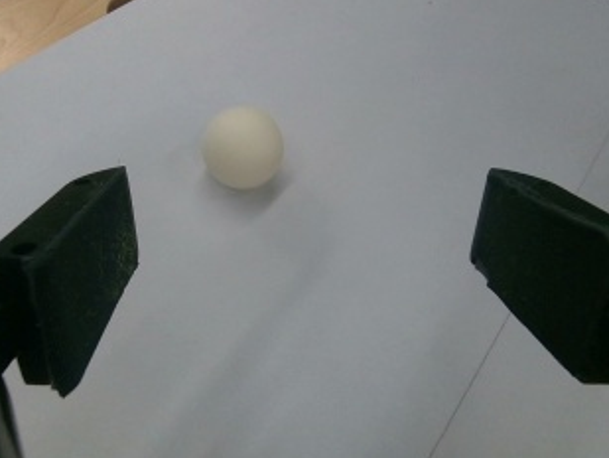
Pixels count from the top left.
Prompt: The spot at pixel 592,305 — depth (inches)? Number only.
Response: 3.0

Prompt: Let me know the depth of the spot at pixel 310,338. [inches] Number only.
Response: 7.4

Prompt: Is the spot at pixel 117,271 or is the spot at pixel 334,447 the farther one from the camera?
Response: spot at pixel 334,447

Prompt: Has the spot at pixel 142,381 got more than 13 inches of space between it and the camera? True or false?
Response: false

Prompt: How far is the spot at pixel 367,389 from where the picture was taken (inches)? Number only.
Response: 7.1

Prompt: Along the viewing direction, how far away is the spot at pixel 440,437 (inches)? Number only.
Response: 6.9

